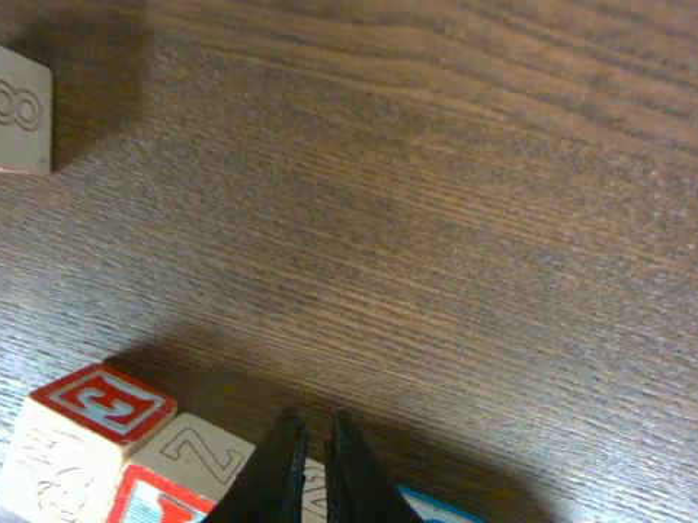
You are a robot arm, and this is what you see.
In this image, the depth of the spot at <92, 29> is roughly 131 mm.
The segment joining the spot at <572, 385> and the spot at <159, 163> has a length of 127 mm.
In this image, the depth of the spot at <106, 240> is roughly 135 mm.
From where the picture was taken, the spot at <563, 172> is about 122 mm away.
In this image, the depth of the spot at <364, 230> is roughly 128 mm.
